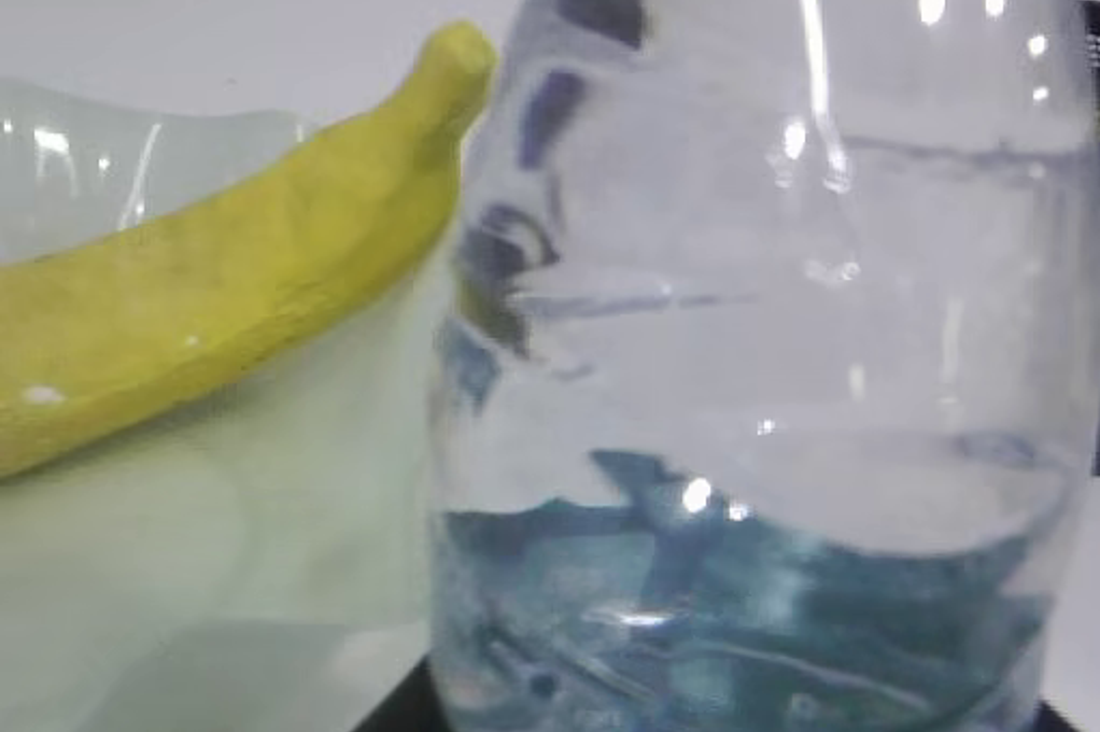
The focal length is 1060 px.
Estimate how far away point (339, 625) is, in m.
0.203
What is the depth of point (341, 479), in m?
0.235
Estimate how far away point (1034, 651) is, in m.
0.230
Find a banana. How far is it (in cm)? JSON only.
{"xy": [125, 324], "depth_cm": 21.6}
